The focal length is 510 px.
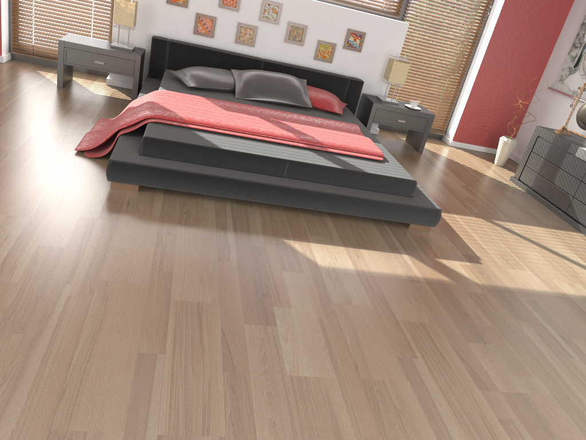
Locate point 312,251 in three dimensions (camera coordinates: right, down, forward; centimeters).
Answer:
(11, 18, 291)

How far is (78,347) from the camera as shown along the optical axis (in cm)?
185

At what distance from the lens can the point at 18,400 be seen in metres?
1.59

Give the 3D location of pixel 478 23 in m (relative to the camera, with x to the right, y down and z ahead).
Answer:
(2.06, -2.18, 5.65)

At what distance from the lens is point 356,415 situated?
186cm

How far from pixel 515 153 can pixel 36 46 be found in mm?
5452

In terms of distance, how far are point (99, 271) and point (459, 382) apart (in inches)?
64.8

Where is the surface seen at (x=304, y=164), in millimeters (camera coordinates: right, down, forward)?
(77, -365, 3319)

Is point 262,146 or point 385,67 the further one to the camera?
point 385,67

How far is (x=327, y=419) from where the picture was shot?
71.2 inches

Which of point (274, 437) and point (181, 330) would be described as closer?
point (274, 437)

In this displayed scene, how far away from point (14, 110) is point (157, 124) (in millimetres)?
1328

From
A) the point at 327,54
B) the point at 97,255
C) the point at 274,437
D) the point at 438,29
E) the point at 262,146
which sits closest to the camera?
the point at 274,437

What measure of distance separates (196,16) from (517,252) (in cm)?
360

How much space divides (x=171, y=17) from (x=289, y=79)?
1.33 meters

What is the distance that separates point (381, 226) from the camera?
346cm

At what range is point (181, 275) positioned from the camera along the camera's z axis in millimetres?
2401

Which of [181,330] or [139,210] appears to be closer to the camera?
[181,330]

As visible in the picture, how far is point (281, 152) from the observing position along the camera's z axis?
11.1 ft

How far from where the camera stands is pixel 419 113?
207 inches

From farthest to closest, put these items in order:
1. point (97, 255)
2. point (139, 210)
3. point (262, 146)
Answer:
point (262, 146), point (139, 210), point (97, 255)

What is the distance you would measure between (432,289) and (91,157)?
2.33 metres

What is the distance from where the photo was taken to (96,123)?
13.0ft
